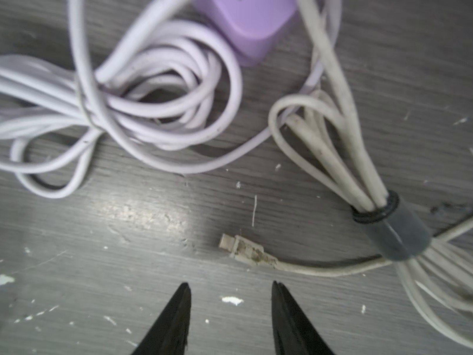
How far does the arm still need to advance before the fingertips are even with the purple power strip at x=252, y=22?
around 0.7 cm
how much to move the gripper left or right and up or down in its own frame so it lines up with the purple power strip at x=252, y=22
0.4 cm right and 10.0 cm up
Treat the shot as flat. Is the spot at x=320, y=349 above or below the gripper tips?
below
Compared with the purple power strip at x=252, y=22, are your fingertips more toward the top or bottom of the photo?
bottom
